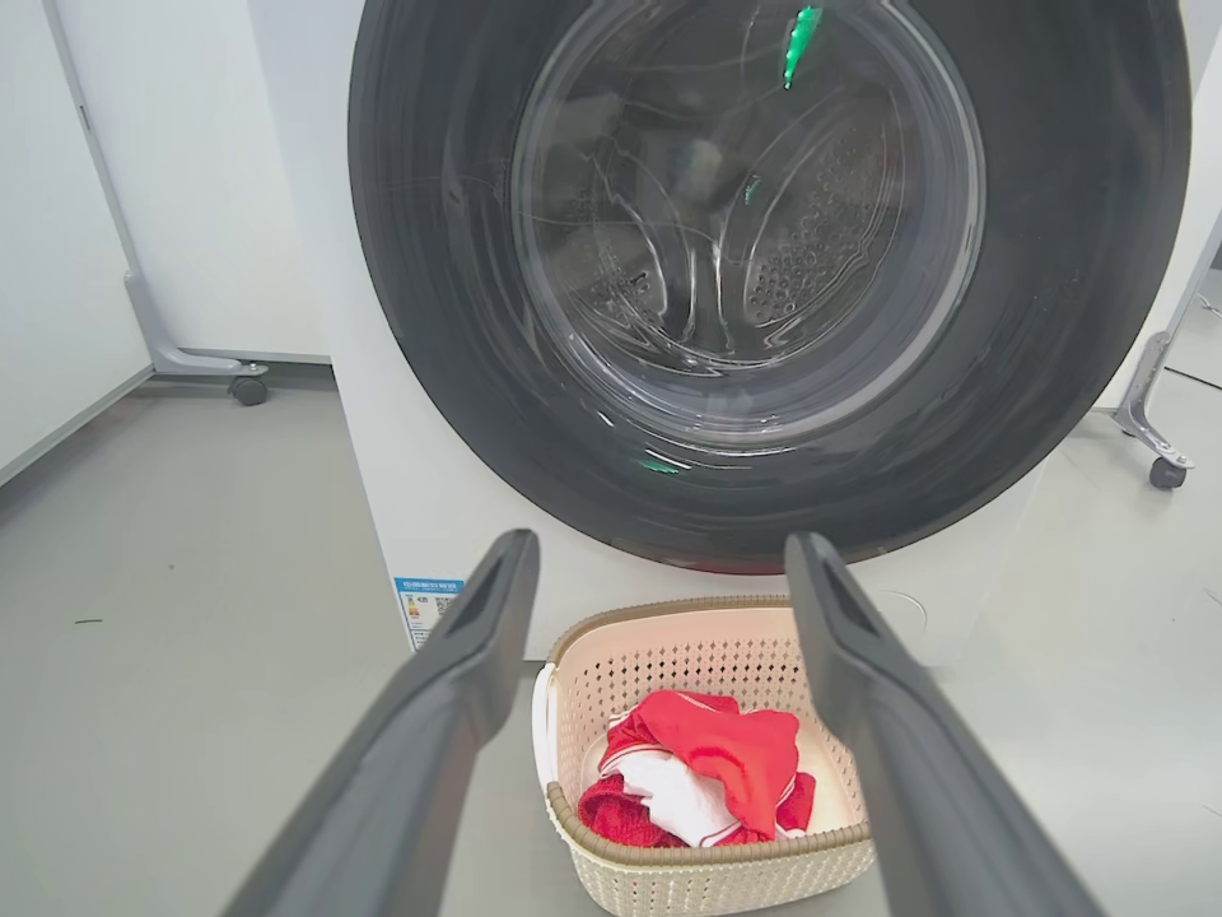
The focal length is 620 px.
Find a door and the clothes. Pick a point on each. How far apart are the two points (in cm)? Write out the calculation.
Door: pixel (1068, 255), depth ≈ 36.6 cm
Clothes: pixel (710, 752), depth ≈ 47.6 cm
Offset in the image plane ≈ 39.9 cm
Depth offset = 47.6 − 36.6 = 11.0 cm
Distance = √(offset in the image plane² + depth offset²) = √(39.9² + 11.0²) = 41.4 cm
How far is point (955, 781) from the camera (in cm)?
6.1
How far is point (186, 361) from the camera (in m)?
1.10
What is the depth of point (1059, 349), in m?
0.37
